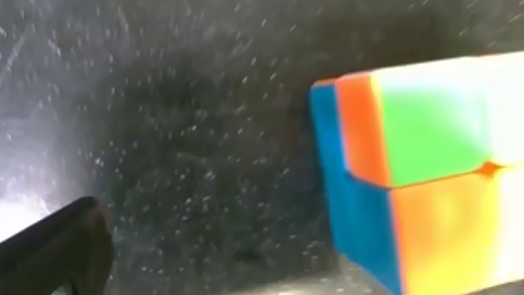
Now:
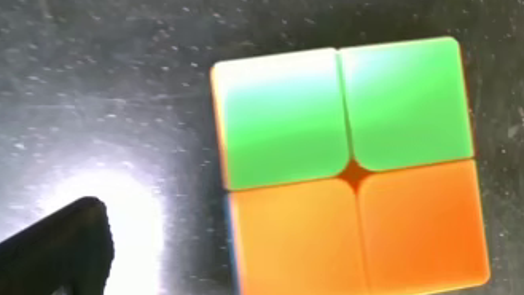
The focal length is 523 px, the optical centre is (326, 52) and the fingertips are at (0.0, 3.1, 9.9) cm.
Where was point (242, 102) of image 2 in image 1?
[403, 106]
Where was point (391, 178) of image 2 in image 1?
[516, 171]
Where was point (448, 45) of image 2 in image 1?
out of view
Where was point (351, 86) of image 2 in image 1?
[488, 91]
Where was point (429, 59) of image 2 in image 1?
out of view
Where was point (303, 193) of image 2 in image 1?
[448, 187]
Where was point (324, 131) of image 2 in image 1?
[468, 131]
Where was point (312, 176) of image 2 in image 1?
[456, 171]
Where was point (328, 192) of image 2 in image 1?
[468, 185]
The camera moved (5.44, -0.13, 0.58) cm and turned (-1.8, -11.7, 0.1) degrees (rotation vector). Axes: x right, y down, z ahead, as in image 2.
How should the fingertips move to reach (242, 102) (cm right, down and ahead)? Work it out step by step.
In image 1: (403, 106)
Lens distortion: small
Without the rotation = (403, 106) rotated by (1.8, 11.7, -0.1) degrees = (517, 92)
Disparity in x = 517 - 242 = 275 px
Pixels from centre = 517 - 326 = 191 px
Depth = (focal length * move right - pixels from centre * move ahead) / disparity = (523 * 5.44 - 191 * 0.58) / 275 = (2845.12 - 110.78) / 275 = 2734.34 / 275 = 9.9 cm
Right of the camera = (x - centre x) * depth / focal length = (242 - 326) * 9.9 / 523 = -1.6 cm
Down from the camera = (y - centre y) * depth / focal length = (102 - 52) * 9.9 / 523 = 0.9 cm
From the fingertips = (right, down, depth) - fingertips = (-1.6, 0.9, 9.9) - (0.0, 3.1, 9.9) = (-1.6, -2.2, 0.0) cm
Would the fingertips close on that exact spot? no
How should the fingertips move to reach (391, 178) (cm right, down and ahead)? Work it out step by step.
In image 1: (516, 171)
Lens distortion: small
Without the rotation = (516, 171) rotated by (1.8, 11.7, -0.1) degrees = (647, 165)
Disparity in x = 647 - 391 = 256 px
Pixels from centre = 647 - 326 = 321 px
Depth = (focal length * move right - pixels from centre * move ahead) / disparity = (523 * 5.44 - 321 * 0.58) / 256 = (2845.12 - 186.18) / 256 = 2658.94 / 256 = 10.4 cm
Right of the camera = (x - centre x) * depth / focal length = (391 - 326) * 10.4 / 523 = 1.3 cm
Down from the camera = (y - centre y) * depth / focal length = (178 - 52) * 10.4 / 523 = 2.5 cm
From the fingertips = (right, down, depth) - fingertips = (1.3, 2.5, 10.4) - (0.0, 3.1, 9.9) = (1.3, -0.6, 0.5) cm
Would the fingertips close on that exact spot? maybe
